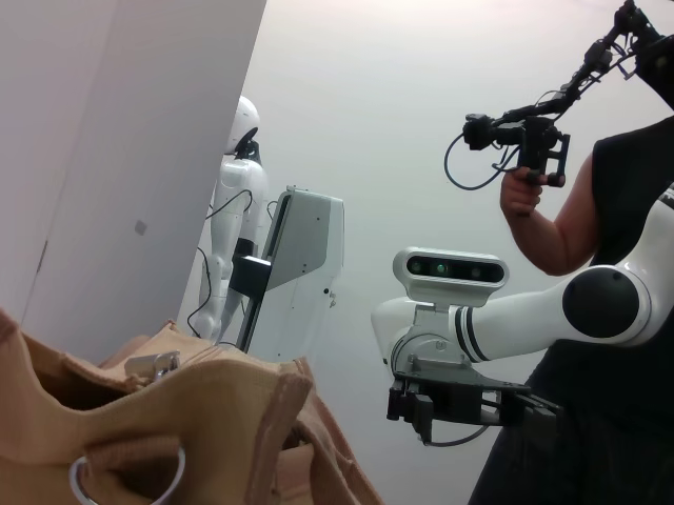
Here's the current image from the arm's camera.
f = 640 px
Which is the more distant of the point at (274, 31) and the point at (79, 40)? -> Looks like the point at (274, 31).
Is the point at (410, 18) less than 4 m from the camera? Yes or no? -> Yes.
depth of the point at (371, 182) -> The depth is 2.65 m.
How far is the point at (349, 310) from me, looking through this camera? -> It's roughly 2.58 m from the lens.
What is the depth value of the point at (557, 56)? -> Around 2.83 m.
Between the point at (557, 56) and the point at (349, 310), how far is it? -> roughly 1.45 m
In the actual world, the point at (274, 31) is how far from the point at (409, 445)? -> My estimate is 1.77 m.
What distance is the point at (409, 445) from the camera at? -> I'd say 2.52 m.
